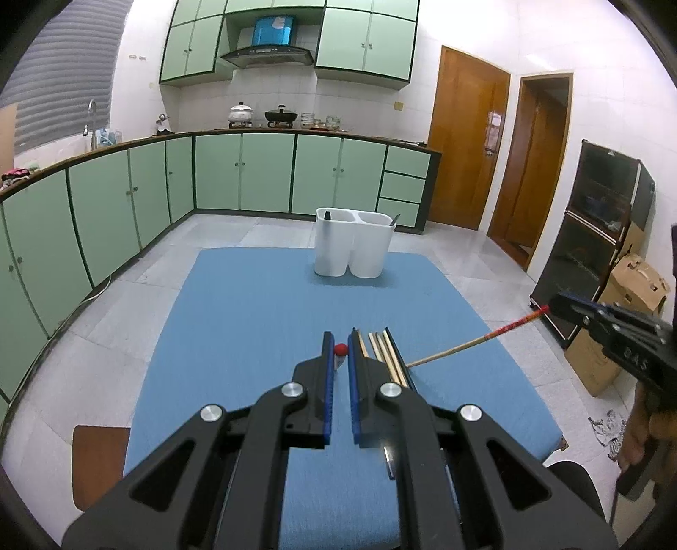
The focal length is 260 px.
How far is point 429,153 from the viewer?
1904mm

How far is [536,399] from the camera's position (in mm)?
296

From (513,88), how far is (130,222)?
376.8cm

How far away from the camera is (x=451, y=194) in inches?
103.00

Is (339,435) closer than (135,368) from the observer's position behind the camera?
Yes

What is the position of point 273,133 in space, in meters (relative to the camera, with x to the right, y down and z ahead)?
(-0.539, -1.163, 1.819)

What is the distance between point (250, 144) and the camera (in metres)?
1.861

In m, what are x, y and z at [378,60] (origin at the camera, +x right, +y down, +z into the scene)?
(0.317, -1.769, 1.552)

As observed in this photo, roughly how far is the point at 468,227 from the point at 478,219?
177mm

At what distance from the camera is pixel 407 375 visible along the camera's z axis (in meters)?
0.327

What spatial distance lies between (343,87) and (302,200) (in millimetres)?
1247

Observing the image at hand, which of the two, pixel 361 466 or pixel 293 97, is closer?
pixel 361 466

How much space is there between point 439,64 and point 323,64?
4.146 feet

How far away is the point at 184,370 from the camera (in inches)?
11.14

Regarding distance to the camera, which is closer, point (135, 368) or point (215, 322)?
point (215, 322)

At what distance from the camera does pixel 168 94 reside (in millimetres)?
1725

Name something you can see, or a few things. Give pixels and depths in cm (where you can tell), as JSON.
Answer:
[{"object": "white two-compartment holder", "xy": [353, 246], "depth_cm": 50.4}, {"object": "dark cabinet", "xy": [593, 237]}, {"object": "chopstick", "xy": [341, 349]}, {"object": "brown stool", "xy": [100, 461]}]

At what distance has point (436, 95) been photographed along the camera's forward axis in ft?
6.695
